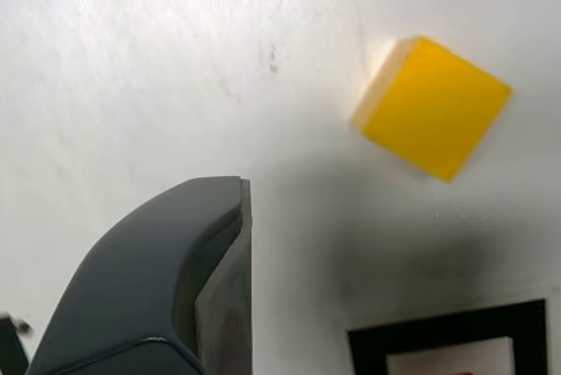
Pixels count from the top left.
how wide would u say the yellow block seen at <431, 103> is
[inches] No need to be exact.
roughly 2 inches
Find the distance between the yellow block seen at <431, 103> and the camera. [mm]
roughly 201 millimeters
